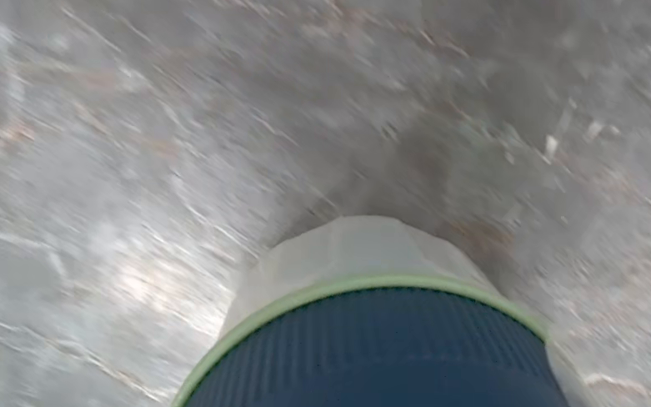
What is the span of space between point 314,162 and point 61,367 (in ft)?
0.324

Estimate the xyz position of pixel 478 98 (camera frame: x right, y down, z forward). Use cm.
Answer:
(4.3, -2.6, 15.3)

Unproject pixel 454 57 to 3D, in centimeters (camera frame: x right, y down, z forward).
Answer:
(3.5, -3.6, 15.2)

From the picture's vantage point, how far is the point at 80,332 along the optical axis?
6.97 inches

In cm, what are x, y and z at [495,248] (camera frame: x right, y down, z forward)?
(5.1, 1.2, 16.0)

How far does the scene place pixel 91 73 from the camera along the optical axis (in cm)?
16.2

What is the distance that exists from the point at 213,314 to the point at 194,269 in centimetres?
1.4

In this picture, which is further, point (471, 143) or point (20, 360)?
point (20, 360)

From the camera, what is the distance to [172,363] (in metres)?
0.176

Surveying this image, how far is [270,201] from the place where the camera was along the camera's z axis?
0.164 meters

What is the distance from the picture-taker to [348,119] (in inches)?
6.21

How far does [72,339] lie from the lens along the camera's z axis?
178 mm

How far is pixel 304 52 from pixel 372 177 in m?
0.035

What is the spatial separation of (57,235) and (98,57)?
0.048 meters

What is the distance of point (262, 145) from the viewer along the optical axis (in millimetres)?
161

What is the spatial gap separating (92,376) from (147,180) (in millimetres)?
62

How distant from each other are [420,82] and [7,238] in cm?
12.3

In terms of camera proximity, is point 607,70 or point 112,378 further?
point 112,378

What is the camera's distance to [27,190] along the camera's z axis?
0.170 metres

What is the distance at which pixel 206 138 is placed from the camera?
0.532 ft
